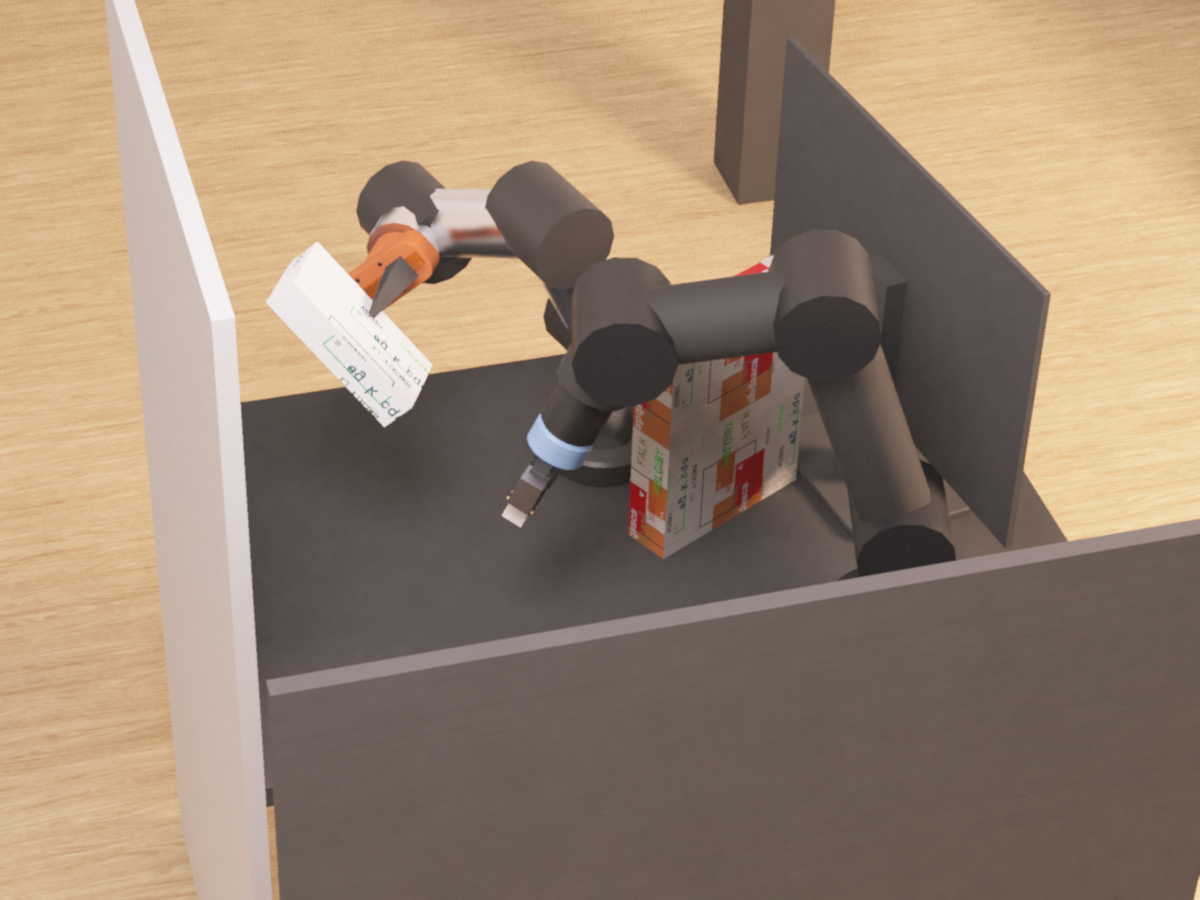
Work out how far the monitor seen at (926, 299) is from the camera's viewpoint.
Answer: Approximately 9.8 feet
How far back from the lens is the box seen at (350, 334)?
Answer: Approximately 9.4 feet
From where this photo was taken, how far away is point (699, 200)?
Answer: Approximately 15.9 feet
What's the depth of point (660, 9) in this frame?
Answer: Approximately 17.5 feet
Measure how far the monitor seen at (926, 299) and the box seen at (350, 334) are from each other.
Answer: Approximately 2.0 feet
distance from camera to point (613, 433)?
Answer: Approximately 10.4 feet
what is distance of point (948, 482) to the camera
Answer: Approximately 10.0 feet
